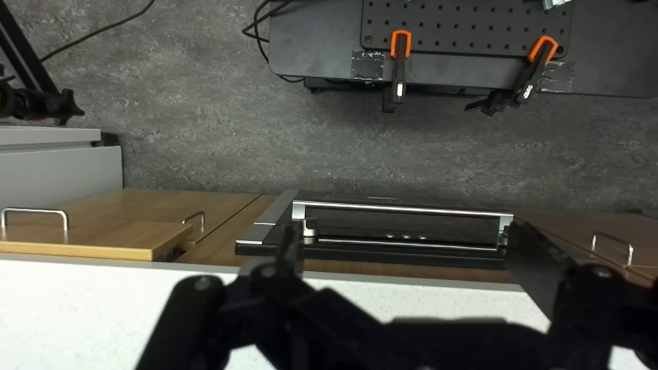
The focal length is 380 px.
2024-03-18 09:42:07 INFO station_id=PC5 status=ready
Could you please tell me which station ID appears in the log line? The station ID in the log line is PC5.
Can you tell how far the surface at 22,78 is from the camera? Answer in a sentence. The photo places the surface at 22,78 at a depth of 39.5 centimetres.
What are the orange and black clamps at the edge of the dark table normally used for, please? Holding things firmly in place.
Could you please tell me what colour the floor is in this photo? Mottled dark grey.
i need the depth for the white speckled worktop at 76,309
Answer in a sentence. The white speckled worktop at 76,309 lies at roughly 50.4 centimetres from the camera.
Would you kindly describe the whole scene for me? The camera looks down past a dark gripper at a white speckled counter with wood-fronted cabinets and a black oven with a metal handle. Beyond a strip of grey floor is a dark table with a perforated black plate held by two orange and black clamps. Some black cables trail across the floor near the top left.
what depth is the black oven door at 400,220 at
Answer in a sentence. Along the camera's viewing axis, the black oven door at 400,220 is 77.8 centimetres out.
